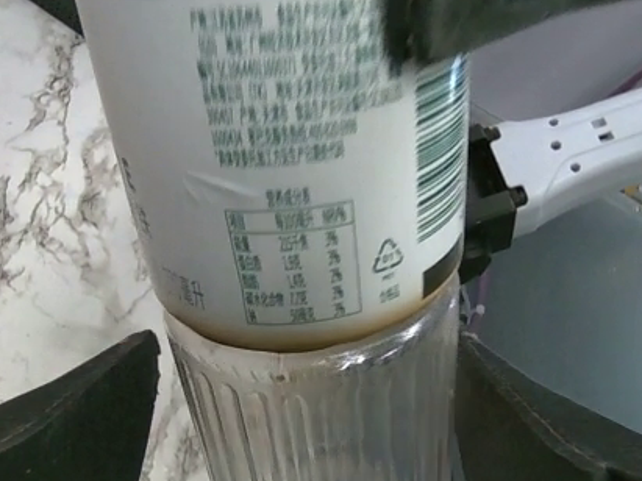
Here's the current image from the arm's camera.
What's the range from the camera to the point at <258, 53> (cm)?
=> 6.6 centimeters
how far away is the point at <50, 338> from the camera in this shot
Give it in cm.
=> 34.1 centimeters
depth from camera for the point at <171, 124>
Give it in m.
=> 0.073 meters
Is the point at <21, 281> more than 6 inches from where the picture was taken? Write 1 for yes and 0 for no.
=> 1
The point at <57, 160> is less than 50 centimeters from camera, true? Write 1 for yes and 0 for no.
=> 1
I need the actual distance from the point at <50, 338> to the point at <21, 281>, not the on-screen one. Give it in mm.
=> 37 millimeters
